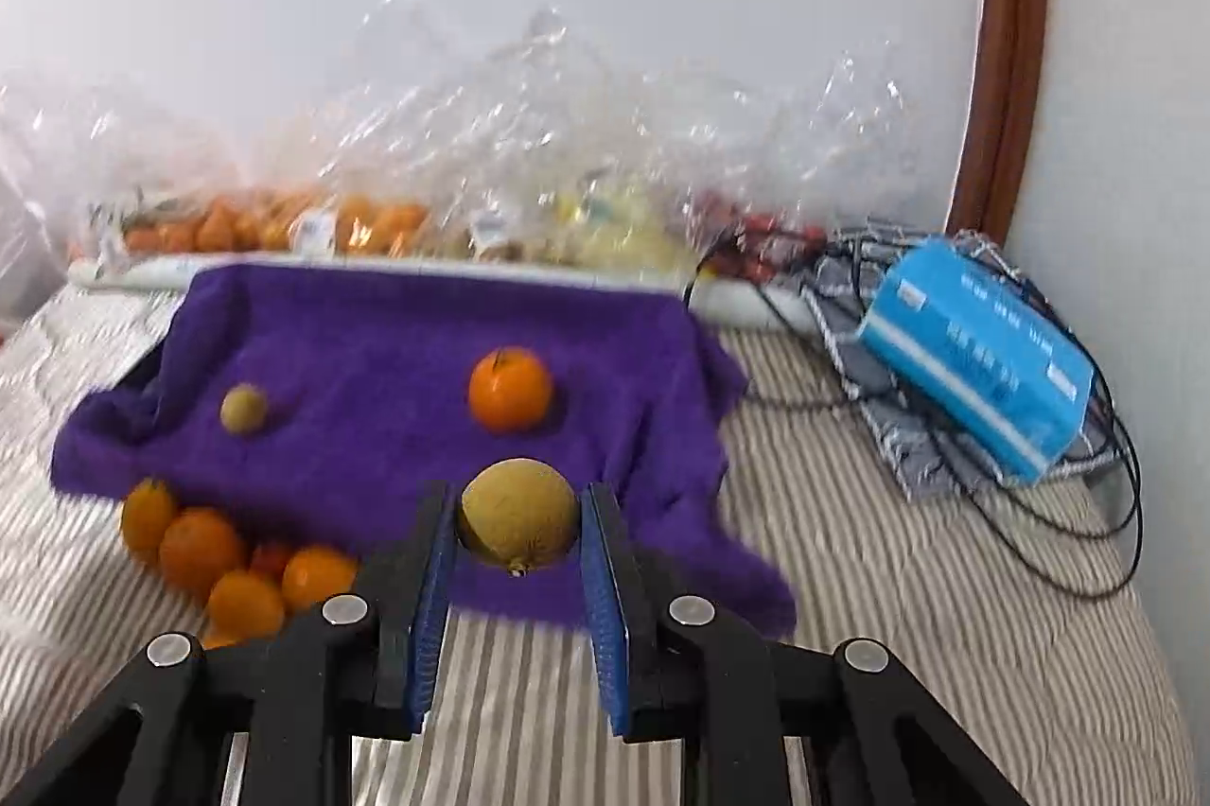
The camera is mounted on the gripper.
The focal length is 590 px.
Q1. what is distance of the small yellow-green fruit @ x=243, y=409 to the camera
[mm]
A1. Depth: 297 millimetres.

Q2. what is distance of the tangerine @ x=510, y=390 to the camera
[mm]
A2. Depth: 292 millimetres.

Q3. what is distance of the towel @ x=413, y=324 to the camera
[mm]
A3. Depth: 389 millimetres.

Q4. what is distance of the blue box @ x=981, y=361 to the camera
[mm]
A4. Depth: 252 millimetres.

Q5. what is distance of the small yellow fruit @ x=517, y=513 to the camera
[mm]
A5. Depth: 110 millimetres.

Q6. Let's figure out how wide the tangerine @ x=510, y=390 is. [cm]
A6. It's about 4.5 centimetres across.

